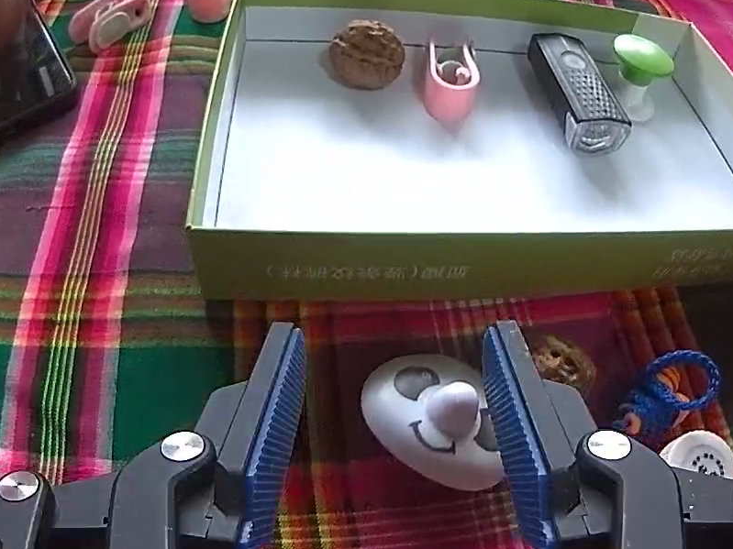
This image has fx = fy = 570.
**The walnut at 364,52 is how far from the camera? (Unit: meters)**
The depth is 0.227m.

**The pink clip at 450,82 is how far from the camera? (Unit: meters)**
The depth is 0.245m.

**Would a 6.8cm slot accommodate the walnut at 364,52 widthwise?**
yep

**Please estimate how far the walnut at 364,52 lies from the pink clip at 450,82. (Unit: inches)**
Close to 1.7in.

